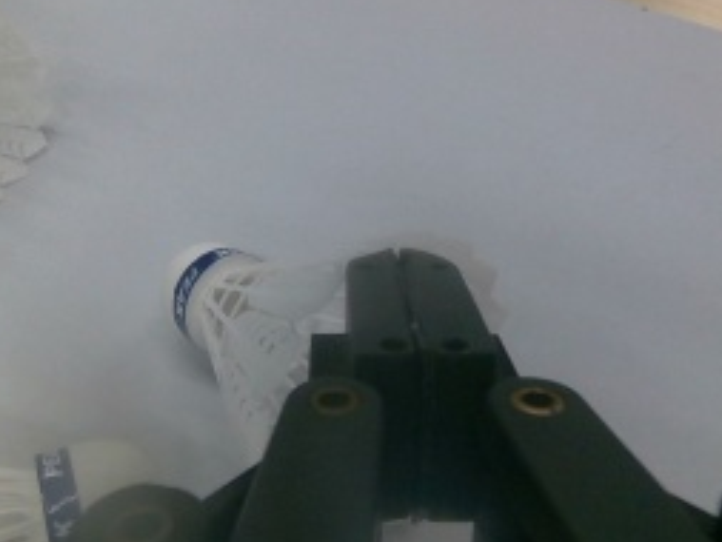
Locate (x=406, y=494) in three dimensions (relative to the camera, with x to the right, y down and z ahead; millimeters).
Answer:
(6, 30, 85)

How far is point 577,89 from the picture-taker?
0.234 m

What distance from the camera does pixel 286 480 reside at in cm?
6.1

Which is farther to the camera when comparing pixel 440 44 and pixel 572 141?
pixel 440 44

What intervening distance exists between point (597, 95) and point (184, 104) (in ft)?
0.500

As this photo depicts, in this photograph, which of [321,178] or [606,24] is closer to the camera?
[321,178]

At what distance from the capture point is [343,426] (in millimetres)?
70

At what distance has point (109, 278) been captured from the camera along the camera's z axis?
0.174 m

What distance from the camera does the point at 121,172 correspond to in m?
0.197

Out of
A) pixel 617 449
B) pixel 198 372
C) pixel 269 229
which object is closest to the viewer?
pixel 617 449

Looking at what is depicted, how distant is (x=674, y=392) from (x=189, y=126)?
169 millimetres

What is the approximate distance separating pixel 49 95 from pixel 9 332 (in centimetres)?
9.5

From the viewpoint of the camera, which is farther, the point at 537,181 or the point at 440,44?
the point at 440,44

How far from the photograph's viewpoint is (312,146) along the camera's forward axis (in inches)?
8.22

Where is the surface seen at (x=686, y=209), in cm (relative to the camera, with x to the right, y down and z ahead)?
(10.4, -2.0, 20.1)

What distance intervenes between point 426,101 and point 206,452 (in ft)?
0.478

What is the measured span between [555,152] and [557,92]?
0.033 meters

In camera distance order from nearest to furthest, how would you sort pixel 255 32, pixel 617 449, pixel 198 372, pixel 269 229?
pixel 617 449 → pixel 198 372 → pixel 269 229 → pixel 255 32

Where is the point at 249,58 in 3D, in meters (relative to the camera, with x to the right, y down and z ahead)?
(-0.043, -0.082, 0.235)

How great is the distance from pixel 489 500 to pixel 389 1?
23.6 cm

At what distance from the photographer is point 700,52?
0.252 meters

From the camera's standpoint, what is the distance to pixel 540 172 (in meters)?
0.207

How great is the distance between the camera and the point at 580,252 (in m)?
0.189
